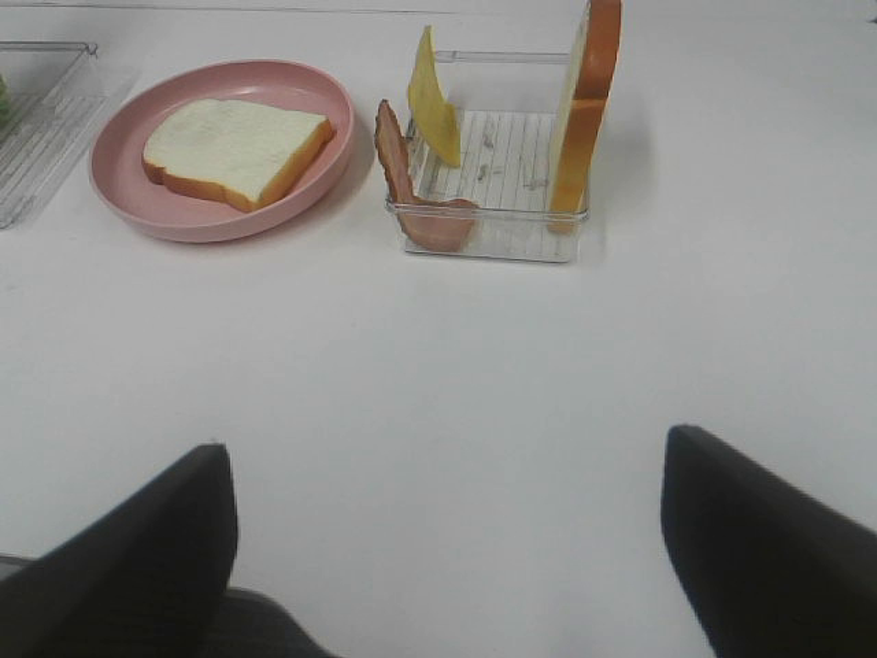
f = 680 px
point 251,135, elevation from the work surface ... 1 in.
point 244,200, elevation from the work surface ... 1 in.
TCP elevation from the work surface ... 9 in.
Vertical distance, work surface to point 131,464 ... 0 in.
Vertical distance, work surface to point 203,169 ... 1 in.
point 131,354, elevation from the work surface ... 0 in.
